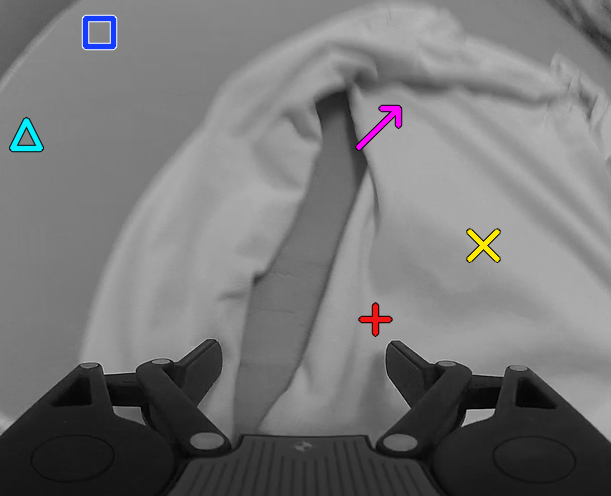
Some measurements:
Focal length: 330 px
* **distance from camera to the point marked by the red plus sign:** 6.9 inches
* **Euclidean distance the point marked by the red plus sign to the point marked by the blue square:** 16.2 inches
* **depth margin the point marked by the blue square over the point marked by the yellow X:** 3.4 inches
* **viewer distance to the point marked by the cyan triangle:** 8.3 inches
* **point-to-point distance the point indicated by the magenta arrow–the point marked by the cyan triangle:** 12.4 inches
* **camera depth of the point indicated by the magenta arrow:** 9.0 inches
